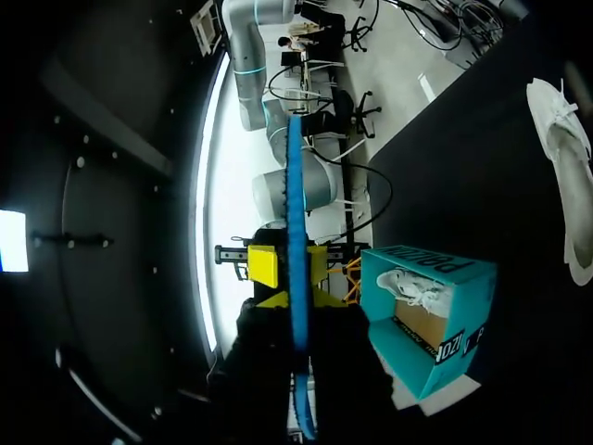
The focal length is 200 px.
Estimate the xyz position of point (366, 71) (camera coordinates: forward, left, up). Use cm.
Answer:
(204.4, -91.1, 203.1)

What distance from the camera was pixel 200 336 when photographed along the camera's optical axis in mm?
2612

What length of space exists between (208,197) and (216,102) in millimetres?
1783

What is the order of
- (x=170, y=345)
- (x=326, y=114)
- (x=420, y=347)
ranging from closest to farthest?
1. (x=420, y=347)
2. (x=326, y=114)
3. (x=170, y=345)

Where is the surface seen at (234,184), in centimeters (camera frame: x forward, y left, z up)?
(314.5, 112.1, 57.2)

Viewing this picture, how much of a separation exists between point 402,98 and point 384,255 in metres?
1.777

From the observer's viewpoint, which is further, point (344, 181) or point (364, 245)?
point (344, 181)

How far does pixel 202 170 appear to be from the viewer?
2.795 metres

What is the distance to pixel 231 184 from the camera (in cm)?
314.3

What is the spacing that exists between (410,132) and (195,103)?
3.914 metres

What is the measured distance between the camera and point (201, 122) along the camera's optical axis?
9.243ft

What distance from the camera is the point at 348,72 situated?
103.73 inches

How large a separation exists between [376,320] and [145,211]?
10.980 ft

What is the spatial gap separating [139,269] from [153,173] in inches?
59.36

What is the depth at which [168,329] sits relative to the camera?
2437 millimetres

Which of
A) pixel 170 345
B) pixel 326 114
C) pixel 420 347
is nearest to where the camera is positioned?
pixel 420 347

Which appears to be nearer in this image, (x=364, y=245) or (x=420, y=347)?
(x=420, y=347)

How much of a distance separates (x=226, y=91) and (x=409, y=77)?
3.470m

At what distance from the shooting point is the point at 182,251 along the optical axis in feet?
9.232

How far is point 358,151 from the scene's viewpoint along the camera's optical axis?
2814 millimetres

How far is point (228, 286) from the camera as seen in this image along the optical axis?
300.7 cm

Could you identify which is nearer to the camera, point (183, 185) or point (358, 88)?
point (358, 88)

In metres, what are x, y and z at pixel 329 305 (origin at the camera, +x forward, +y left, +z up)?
(0.085, -0.013, -0.041)
